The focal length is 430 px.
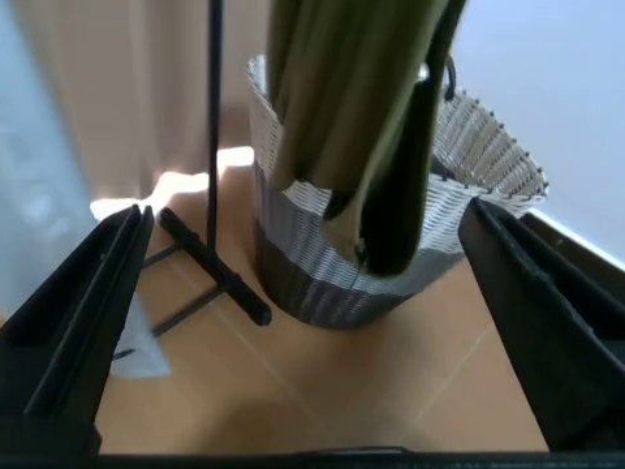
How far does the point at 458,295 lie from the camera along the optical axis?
1.147 meters

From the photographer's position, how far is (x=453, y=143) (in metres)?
0.870

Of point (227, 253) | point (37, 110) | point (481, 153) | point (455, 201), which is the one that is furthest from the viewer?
point (227, 253)

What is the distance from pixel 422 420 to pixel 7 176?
2.800ft

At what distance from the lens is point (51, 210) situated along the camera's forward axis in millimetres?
369

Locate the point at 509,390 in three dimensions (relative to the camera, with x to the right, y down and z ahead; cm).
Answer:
(43.5, 34.6, 98.3)

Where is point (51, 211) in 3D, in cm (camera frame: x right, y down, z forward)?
(-24.0, -2.1, 36.9)

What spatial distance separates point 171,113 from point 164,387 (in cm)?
55.2

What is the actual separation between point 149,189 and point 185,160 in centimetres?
10.9

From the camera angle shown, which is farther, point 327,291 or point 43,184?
point 327,291

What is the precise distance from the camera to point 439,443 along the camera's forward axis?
0.863 m

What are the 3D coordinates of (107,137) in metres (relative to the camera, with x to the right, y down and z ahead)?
(-0.403, -0.191, 0.799)

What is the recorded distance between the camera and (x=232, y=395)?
0.829m

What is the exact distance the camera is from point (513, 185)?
773mm

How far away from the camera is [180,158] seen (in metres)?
0.962

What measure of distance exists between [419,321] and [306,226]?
44.7cm

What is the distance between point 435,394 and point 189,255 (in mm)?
638

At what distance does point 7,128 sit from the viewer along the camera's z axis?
1.012 ft

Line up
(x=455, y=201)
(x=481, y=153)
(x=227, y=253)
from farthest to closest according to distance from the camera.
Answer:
(x=227, y=253), (x=481, y=153), (x=455, y=201)

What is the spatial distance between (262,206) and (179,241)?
0.259 metres

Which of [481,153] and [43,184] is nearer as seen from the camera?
[43,184]

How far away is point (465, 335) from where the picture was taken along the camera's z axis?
1065 mm
